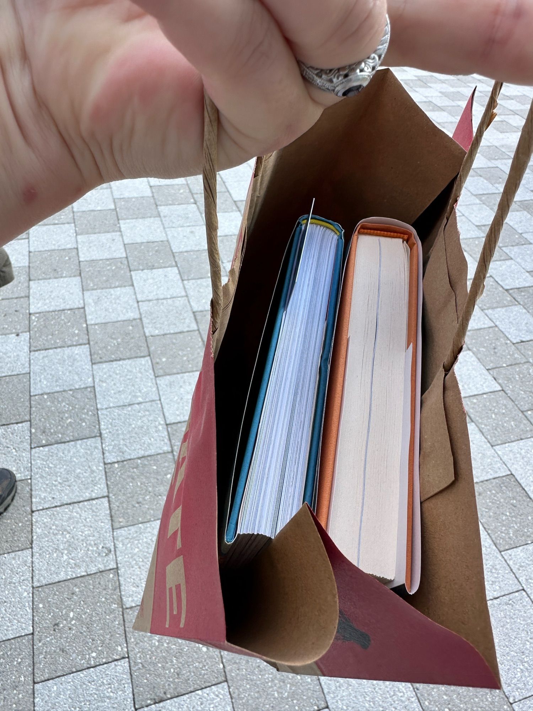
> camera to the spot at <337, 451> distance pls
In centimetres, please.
27.2 cm
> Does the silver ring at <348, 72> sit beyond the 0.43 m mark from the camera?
no
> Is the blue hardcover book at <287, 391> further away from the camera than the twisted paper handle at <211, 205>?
yes
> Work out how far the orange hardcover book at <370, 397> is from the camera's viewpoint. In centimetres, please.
28.8 cm
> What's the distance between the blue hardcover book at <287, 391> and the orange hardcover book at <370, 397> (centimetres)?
3.7 cm
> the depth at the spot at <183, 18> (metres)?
0.156 m
